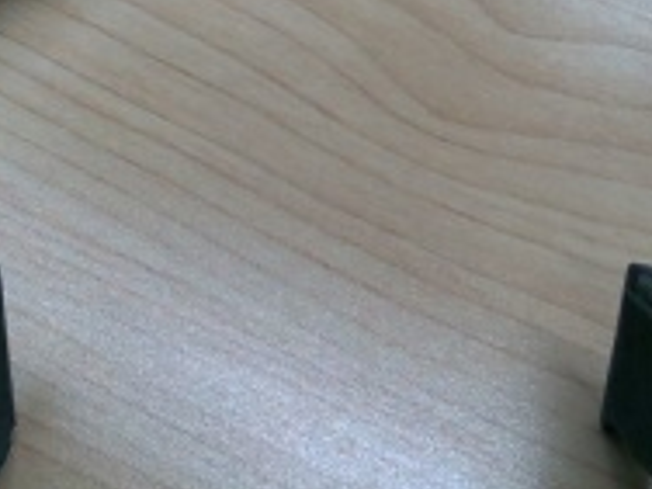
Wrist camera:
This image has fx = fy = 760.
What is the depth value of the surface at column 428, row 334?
Approximately 11.1 cm.
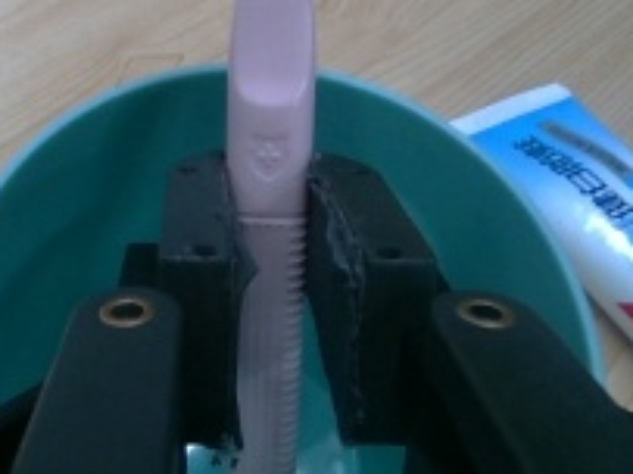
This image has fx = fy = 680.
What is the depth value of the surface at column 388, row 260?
Approximately 8.0 cm.
